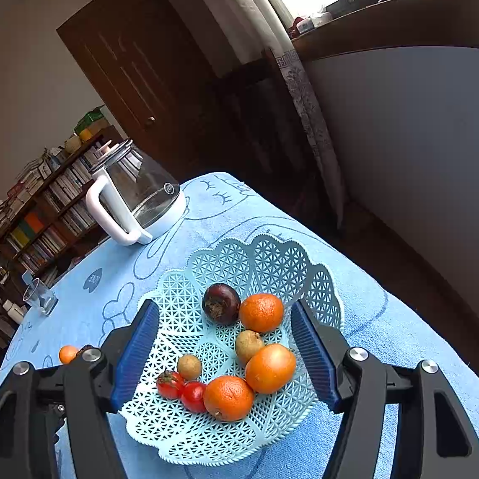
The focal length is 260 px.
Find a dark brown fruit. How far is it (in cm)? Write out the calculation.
Position in the image: (222, 303)
Edge pixels: (217, 324), (224, 283)
Span in pixels = √((224 − 217)² + (324 − 283)²) = 42 px
Real span ≈ 4.1 cm
Depth = focal length × real span / span in pixels = 260 × 4.1 / 42 = 25.4 cm
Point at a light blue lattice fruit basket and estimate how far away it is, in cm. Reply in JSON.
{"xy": [259, 258], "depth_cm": 25.3}
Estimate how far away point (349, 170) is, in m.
1.004
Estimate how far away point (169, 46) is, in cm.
139.2
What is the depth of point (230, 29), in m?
0.829
